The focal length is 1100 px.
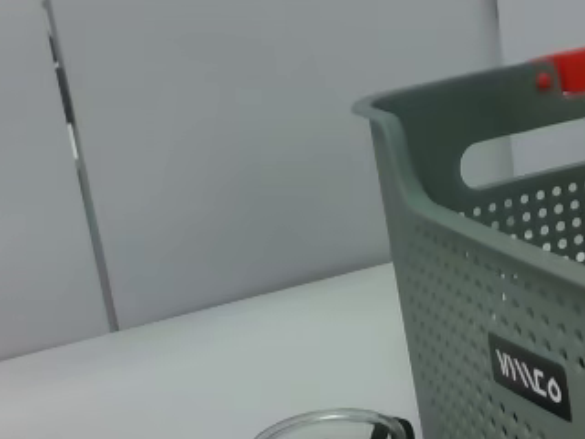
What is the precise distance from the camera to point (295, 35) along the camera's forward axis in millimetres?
895

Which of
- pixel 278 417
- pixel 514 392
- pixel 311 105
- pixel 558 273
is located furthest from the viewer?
pixel 311 105

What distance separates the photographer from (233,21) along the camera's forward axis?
0.88 m

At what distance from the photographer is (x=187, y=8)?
0.86 meters

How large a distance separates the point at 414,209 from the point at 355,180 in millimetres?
442

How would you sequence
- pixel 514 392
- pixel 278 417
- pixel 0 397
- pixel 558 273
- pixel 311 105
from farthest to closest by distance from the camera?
1. pixel 311 105
2. pixel 0 397
3. pixel 278 417
4. pixel 514 392
5. pixel 558 273

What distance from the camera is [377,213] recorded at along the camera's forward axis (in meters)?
0.95

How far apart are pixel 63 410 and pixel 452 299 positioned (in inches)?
14.39

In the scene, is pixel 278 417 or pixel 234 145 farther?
pixel 234 145

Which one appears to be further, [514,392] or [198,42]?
[198,42]

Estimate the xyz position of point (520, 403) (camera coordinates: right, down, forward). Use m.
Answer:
(0.094, 0.076, 0.462)

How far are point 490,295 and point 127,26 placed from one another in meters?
0.48

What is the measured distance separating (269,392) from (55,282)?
23.5cm

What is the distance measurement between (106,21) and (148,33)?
34 millimetres

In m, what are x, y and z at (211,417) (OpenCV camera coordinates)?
(-0.052, 0.128, 0.718)

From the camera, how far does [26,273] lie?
87.6 cm

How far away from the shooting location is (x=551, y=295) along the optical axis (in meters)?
0.41

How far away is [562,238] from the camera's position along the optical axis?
0.65 meters

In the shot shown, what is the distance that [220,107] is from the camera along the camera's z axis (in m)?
0.89

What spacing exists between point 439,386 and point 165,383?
0.28 metres

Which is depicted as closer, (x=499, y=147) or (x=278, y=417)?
(x=278, y=417)

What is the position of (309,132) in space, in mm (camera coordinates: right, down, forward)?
(14, -72, 917)

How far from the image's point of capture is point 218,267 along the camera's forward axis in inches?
36.20
